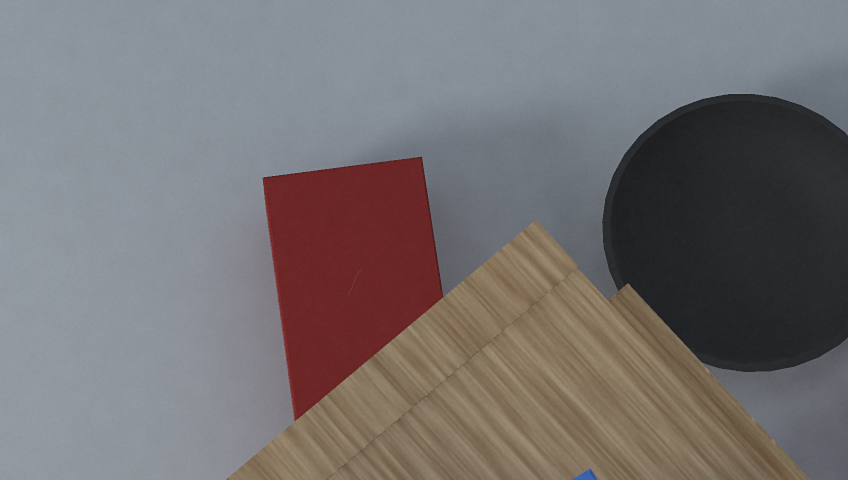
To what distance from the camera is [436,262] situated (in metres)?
1.126

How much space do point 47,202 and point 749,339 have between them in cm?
28.3

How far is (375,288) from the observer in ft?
3.683

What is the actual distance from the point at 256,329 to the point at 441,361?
432mm

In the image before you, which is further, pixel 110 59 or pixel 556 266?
pixel 110 59

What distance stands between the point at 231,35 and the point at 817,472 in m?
0.293

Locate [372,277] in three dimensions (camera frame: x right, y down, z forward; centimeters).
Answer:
(-2.0, 1.4, 112.4)

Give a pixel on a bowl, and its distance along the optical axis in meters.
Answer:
(736, 230), 1.171 meters

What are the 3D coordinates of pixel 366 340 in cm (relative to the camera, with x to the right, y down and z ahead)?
(-2.2, 3.8, 111.6)

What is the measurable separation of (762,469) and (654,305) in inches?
16.82

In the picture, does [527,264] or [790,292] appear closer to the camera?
[527,264]

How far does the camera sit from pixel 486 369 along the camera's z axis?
2.404ft

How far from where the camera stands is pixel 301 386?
111.0 centimetres

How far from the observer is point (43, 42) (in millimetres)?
1193

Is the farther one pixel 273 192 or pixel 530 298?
pixel 273 192

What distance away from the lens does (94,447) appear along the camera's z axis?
1143 mm

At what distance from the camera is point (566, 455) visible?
2.384ft

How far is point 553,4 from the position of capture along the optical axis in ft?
3.945
